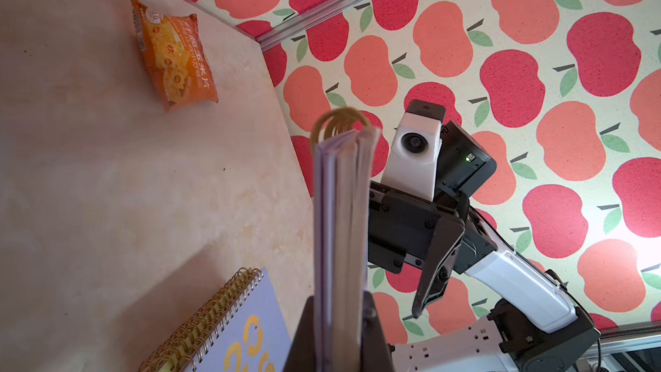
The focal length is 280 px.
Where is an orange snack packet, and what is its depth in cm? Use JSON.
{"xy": [178, 68], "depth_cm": 36.4}
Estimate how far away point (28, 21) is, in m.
0.251
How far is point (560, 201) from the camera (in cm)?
70.8
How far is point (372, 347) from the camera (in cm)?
7.0
